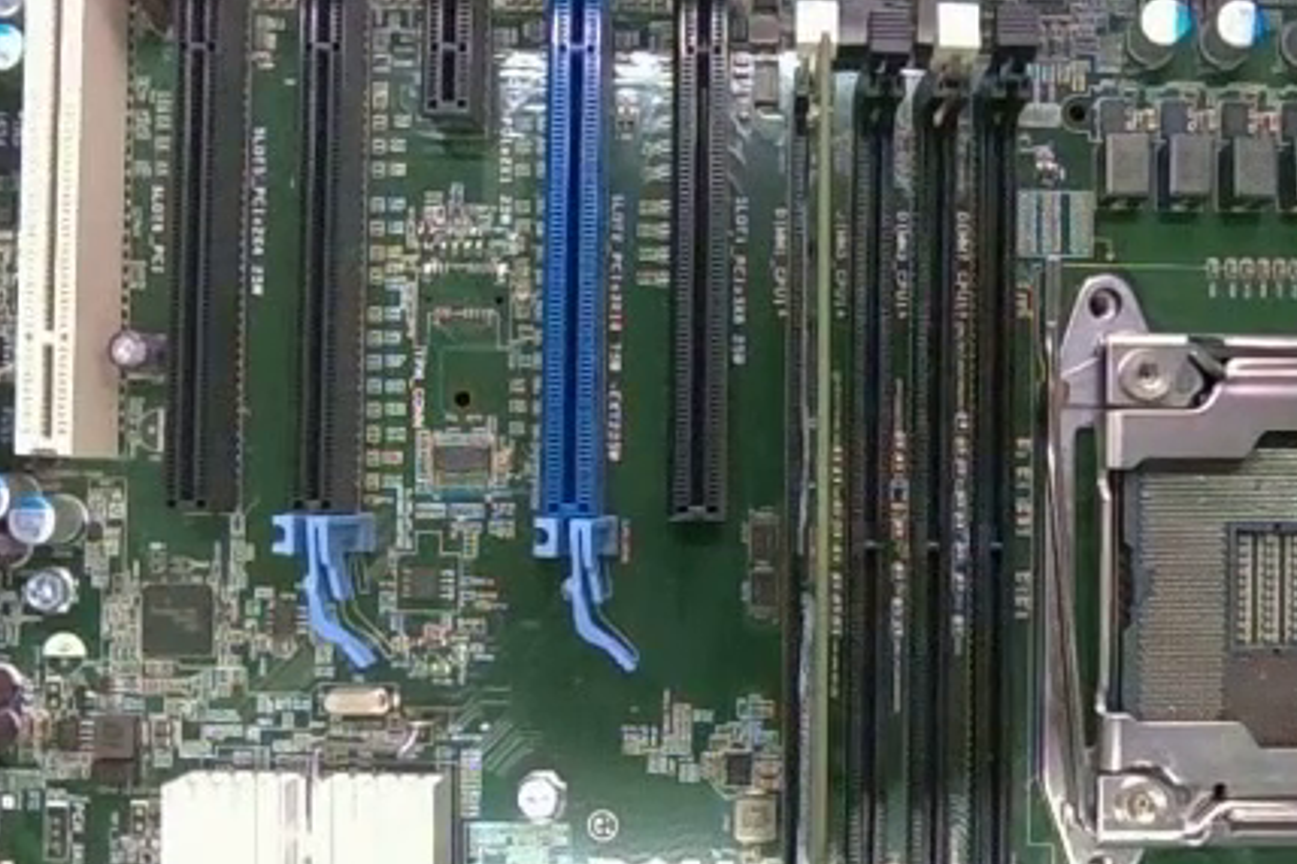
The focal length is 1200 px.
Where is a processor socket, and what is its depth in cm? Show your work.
Pixel: (1289, 577)
Edge pixels: (1290, 338), (1290, 844)
Size in pixels = 844 - 338 = 506 px
Real size ≈ 8.3 cm
Distance from the camera = focal length * real size / size in pixels = 1200 * 8.3 / 506 = 19.7 cm
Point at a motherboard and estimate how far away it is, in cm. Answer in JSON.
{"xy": [683, 334], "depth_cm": 19.7}
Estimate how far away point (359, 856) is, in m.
0.190
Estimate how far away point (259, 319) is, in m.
0.199
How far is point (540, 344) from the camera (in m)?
0.197
